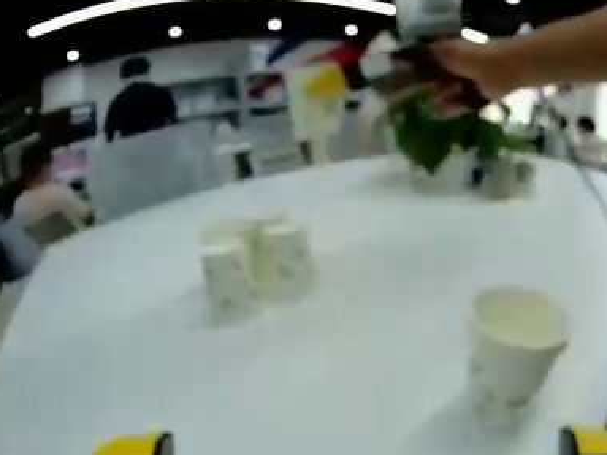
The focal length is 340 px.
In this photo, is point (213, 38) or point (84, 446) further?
point (213, 38)

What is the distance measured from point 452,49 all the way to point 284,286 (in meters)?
0.33

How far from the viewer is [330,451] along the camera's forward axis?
0.20 metres

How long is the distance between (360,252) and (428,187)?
48.0 cm

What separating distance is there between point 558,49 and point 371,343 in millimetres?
393

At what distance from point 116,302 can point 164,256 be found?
16.5 centimetres

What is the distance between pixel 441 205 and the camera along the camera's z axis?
2.381 ft

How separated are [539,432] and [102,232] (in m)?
1.09

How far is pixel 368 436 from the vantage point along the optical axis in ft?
0.67

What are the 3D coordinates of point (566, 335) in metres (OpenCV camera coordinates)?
(0.158, 0.059, 0.151)

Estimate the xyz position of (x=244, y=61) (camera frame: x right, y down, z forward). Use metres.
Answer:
(-1.024, -2.749, 5.020)

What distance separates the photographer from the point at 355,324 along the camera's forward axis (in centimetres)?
34.1

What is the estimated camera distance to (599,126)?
137.53 inches

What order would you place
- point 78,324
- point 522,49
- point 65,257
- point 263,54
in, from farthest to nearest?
point 263,54 > point 65,257 > point 78,324 > point 522,49

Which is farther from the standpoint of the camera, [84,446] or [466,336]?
[466,336]

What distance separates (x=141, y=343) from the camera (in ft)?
1.16

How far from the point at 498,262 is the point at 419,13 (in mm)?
360

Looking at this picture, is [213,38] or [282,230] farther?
[213,38]

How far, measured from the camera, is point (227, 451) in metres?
0.21

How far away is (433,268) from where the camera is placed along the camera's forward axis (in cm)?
43.8

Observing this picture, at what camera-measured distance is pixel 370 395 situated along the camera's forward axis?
244 millimetres

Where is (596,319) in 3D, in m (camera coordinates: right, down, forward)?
(0.341, 0.092, 0.274)

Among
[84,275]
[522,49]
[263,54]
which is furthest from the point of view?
[263,54]
